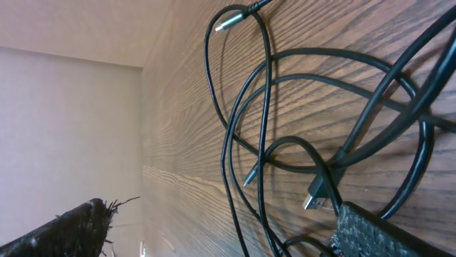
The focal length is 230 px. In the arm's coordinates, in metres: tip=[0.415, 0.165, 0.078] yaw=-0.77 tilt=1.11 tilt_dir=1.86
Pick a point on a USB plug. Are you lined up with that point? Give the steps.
USB plug: pixel (313, 198)
Going straight down, the gripper lands at: (355, 187)
Error right in the picture ≈ -0.025 m
Error up in the picture ≈ -0.012 m
Picture right, in the arm's axes = (cos(yaw), sin(yaw)) = (cos(-0.77), sin(-0.77)) = (0.718, -0.696)
Picture up, in the arm's axes = (-sin(yaw), cos(yaw)) = (0.696, 0.718)
Move = error right × picture right + error up × picture up = -0.025 × (0.718, -0.696) + (-0.012) × (0.696, 0.718) = (-0.026, 0.009) m
Goal = tip + move = (0.415, 0.165) + (-0.026, 0.009) = (0.389, 0.174) m
Distance to move = √((-0.026)² + 0.009²) = 0.028 m
Lined up (within 0.02 m)? 0.028 ≥ 0.02, so no
